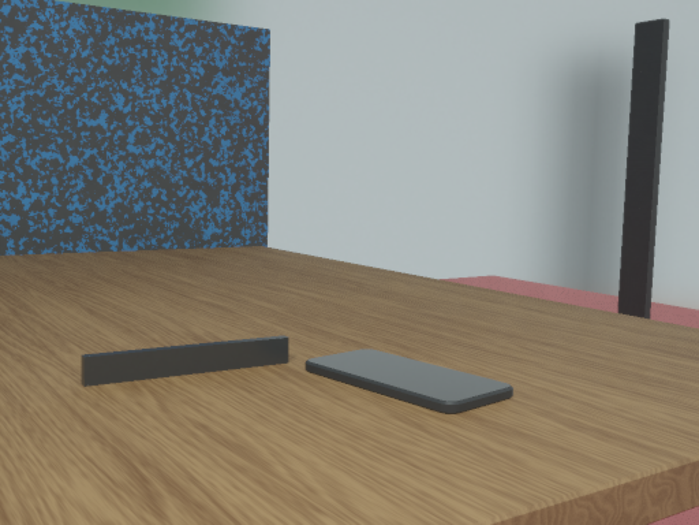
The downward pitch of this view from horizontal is 6°.
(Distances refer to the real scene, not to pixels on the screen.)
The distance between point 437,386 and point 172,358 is 7.5 inches.
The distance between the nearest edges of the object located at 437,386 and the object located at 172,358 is 0.9 inches.
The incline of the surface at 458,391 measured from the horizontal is 0°.
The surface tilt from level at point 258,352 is 90°.
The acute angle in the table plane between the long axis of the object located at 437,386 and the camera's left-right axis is 47°.
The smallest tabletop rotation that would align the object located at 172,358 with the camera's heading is 58°.
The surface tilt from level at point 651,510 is 90°.
